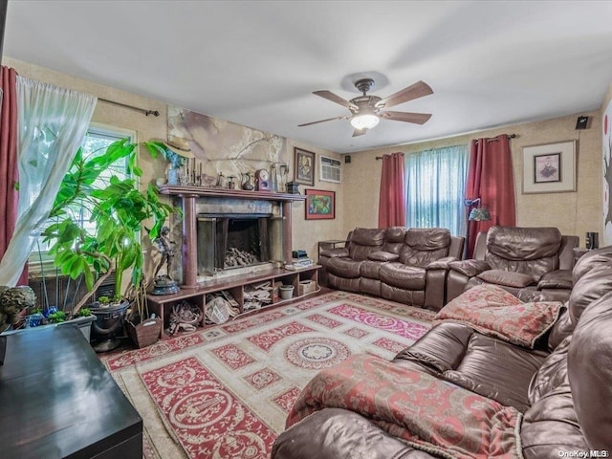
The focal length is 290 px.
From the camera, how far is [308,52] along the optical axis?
2273mm

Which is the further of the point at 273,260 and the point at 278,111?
the point at 273,260

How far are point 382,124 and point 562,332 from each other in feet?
10.5

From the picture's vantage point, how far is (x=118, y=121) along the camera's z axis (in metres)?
2.95

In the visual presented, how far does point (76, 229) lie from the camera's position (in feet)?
7.44

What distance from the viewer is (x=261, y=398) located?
193 centimetres

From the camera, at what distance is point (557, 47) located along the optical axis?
222 centimetres

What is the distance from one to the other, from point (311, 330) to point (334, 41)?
2.60 m

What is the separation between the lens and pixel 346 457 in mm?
641

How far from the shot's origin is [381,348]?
264cm

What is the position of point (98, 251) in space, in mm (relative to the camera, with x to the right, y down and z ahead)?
(-1780, 184, 2510)

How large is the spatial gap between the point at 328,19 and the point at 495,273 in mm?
3041

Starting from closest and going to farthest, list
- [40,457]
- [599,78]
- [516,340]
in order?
[40,457] → [516,340] → [599,78]

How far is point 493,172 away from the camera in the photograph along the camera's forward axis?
4293 millimetres

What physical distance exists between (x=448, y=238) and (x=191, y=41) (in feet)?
13.2

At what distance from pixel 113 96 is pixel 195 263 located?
188 centimetres

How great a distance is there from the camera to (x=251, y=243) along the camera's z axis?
4449mm

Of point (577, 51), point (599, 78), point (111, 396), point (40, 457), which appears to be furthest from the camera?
point (599, 78)

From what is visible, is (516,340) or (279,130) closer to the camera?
(516,340)

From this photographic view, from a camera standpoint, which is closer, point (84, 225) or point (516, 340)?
point (516, 340)

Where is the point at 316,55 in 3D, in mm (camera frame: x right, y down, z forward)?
(87, -1374, 2322)

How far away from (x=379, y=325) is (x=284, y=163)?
2889 mm

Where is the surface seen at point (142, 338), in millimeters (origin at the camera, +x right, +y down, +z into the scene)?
(-1481, 989, 2648)
